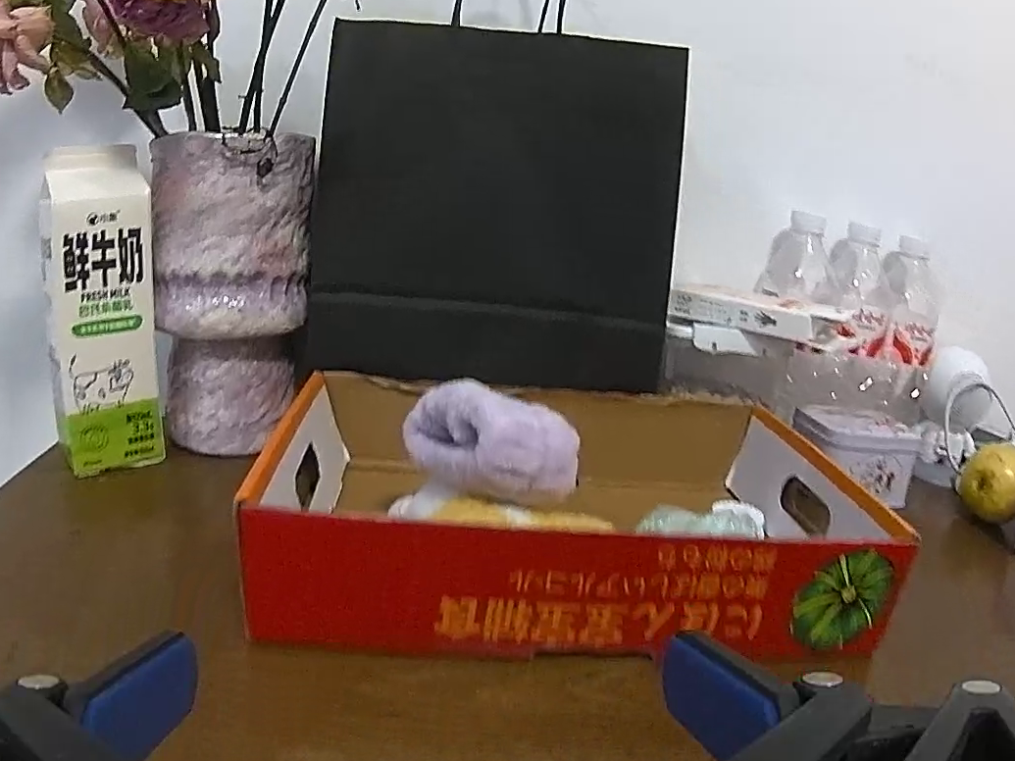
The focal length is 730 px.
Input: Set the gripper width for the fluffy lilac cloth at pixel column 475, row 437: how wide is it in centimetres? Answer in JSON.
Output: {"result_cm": 4.6}
